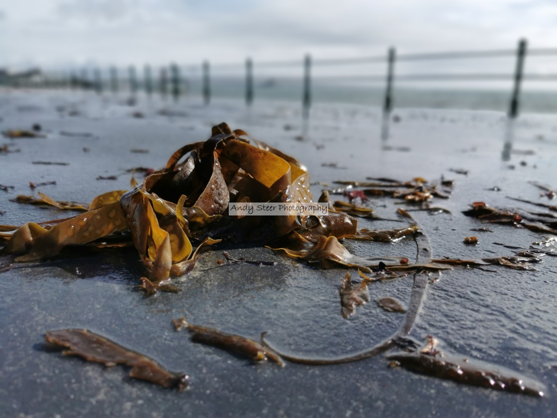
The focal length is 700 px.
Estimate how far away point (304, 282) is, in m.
0.602
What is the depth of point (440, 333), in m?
0.548
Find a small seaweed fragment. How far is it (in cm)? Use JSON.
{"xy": [466, 370], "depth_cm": 52.2}
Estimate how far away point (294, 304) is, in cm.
57.3
